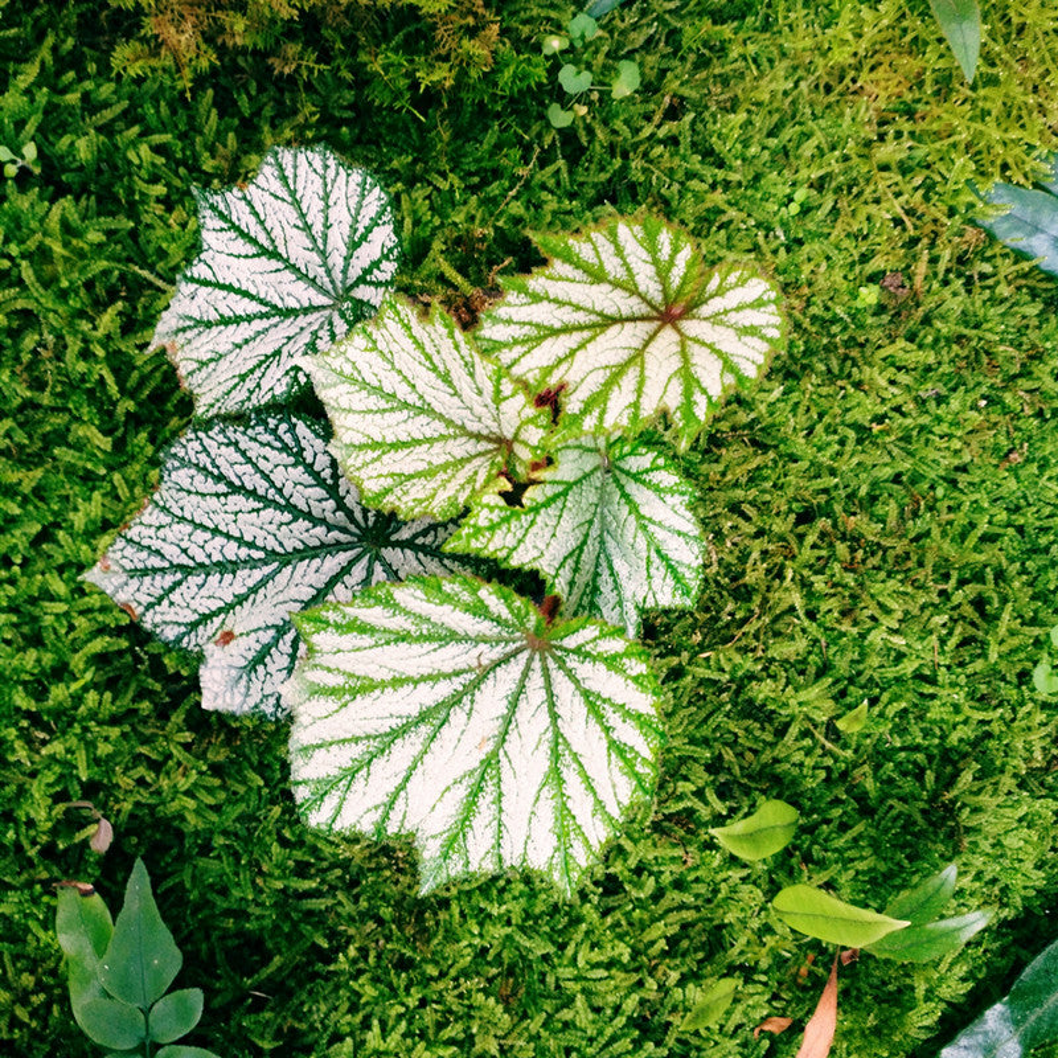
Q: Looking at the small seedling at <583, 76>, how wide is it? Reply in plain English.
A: Approximately 0.028m.
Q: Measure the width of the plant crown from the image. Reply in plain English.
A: I'd put it at 0.205m.
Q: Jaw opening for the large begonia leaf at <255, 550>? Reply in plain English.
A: Close to 0.091m.
